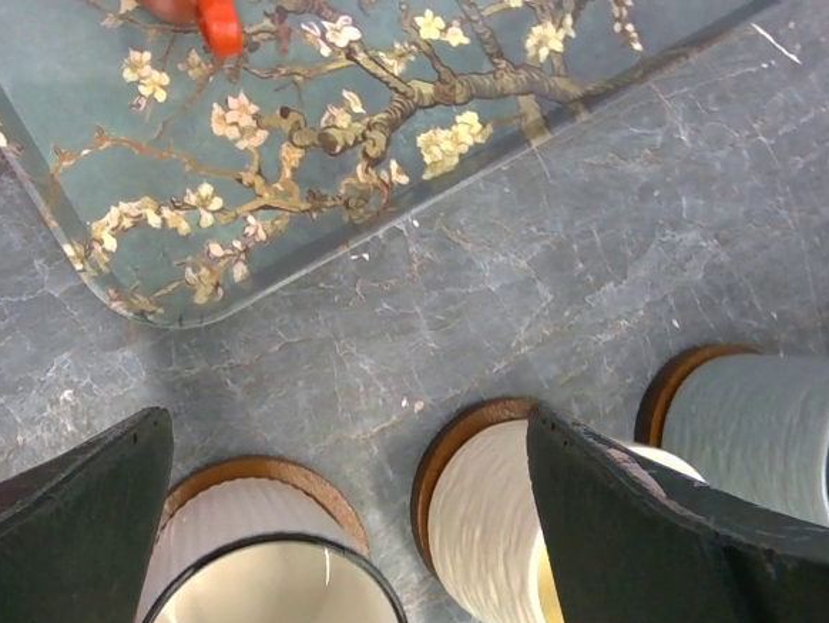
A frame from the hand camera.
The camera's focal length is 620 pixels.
After turning this image 90 degrees to the left, is the floral tray at column 212, row 171 in the top or bottom half?
Bottom.
Laying a cloth over one half of the frame, right or left, which half leaves the part of the floral tray at column 212, row 171 uncovered?
Right.
